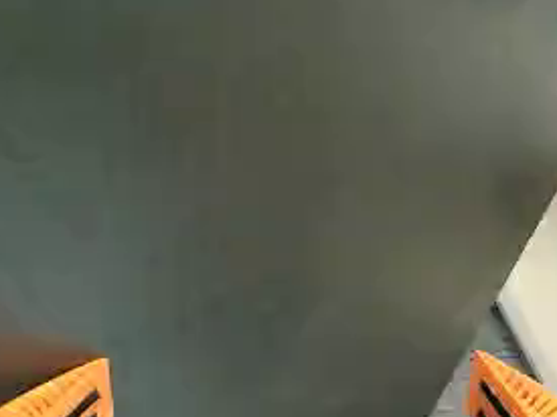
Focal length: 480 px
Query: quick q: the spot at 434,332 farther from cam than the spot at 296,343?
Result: Yes.
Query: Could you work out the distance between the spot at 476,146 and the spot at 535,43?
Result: That's roughly 5.8 cm.
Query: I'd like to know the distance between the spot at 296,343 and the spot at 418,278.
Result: Roughly 11.2 cm.
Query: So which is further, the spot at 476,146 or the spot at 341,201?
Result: Probably the spot at 476,146.
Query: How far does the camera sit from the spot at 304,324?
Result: Around 27.3 cm.
